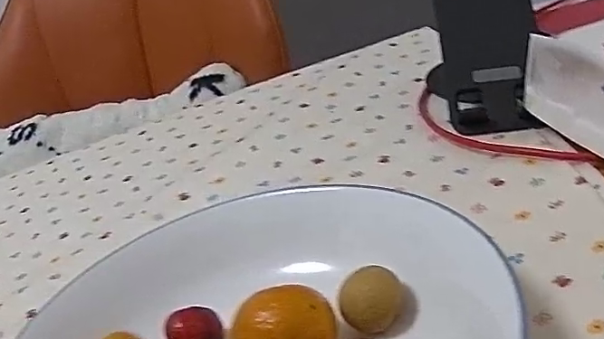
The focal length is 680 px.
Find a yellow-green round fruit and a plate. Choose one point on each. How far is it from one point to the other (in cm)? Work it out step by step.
Yellow-green round fruit: at (369, 300), depth ≈ 25.4 cm
Plate: at (459, 337), depth ≈ 22.7 cm
Gap in the image plane ≈ 3.0 cm
Depth gap = 25.4 − 22.7 = 2.7 cm
Total distance = √(gap in the image plane² + depth gap²) = √(3.0² + 2.7²) = 4.0 cm
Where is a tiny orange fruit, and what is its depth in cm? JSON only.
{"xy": [283, 329], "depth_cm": 23.9}
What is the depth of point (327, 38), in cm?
180.9
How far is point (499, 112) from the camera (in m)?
0.379
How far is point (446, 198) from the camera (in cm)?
33.7
